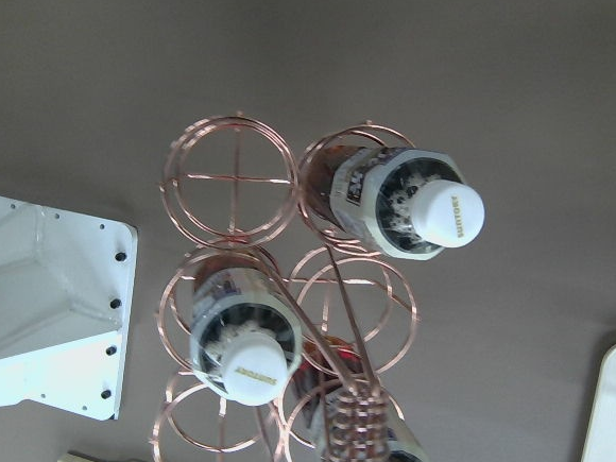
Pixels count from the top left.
Please identify which of the spot at pixel (547,20) and the spot at pixel (7,427) is nearest the camera.
1) the spot at pixel (7,427)
2) the spot at pixel (547,20)
Answer:
2)
What's the depth to the spot at pixel (274,109)?
1) 95.7 cm
2) 55.7 cm
Answer:
2)
Does the spot at pixel (560,243) sit beyond the 30 cm mark from the camera?
1) No
2) Yes
Answer:
2)
Could you estimate how far the spot at pixel (267,194) is from the camera?
1) 57.2 cm
2) 158.0 cm
3) 95.1 cm
Answer:
1)
What depth would a depth sensor at the camera report for the spot at pixel (481,433)?
1) 10.6 cm
2) 58.6 cm
3) 18.7 cm
4) 33.1 cm
Answer:
2)
Say the depth of the spot at pixel (292,16).
1) 76.2 cm
2) 107.5 cm
3) 38.3 cm
4) 54.0 cm
Answer:
4)
